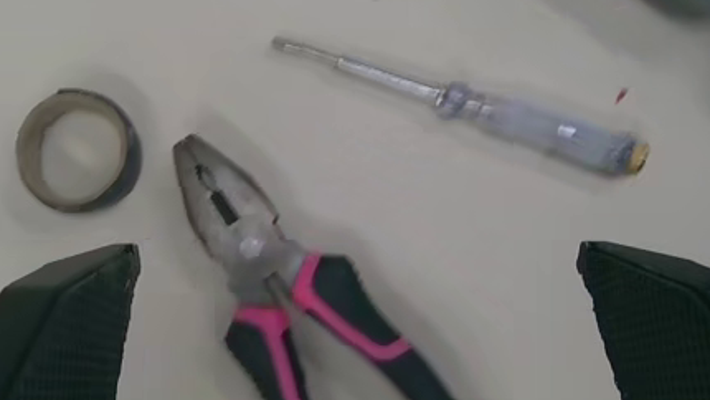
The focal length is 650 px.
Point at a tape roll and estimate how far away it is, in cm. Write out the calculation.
Position in the image: (68, 101)
Opposite edges: (17, 151), (141, 151)
Span in the image = 141 - 17 = 124 px
Real span ~ 4.0 cm
Depth = focal length * real span / span in the image = 650 * 4.0 / 124 = 21.0 cm
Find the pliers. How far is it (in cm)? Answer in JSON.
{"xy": [230, 212], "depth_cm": 20.7}
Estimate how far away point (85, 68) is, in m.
0.225
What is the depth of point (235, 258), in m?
0.206
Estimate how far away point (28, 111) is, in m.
0.222
